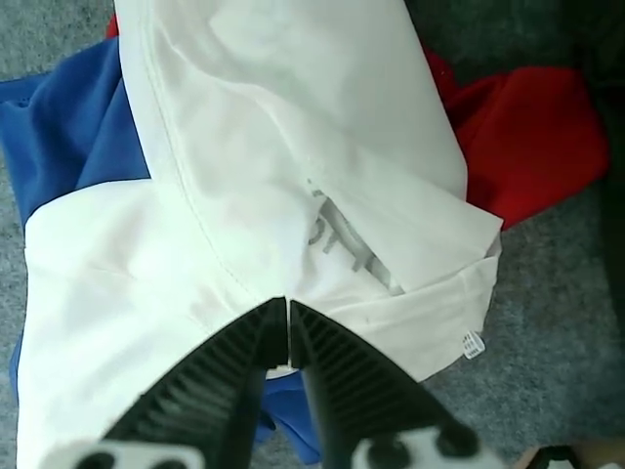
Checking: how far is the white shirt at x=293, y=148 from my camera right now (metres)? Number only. 0.177
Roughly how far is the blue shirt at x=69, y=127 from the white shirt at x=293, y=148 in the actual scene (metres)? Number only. 0.103
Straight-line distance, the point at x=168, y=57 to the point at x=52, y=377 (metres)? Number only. 0.152
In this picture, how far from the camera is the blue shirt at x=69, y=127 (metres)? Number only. 0.197
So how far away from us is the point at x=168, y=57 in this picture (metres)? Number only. 0.181
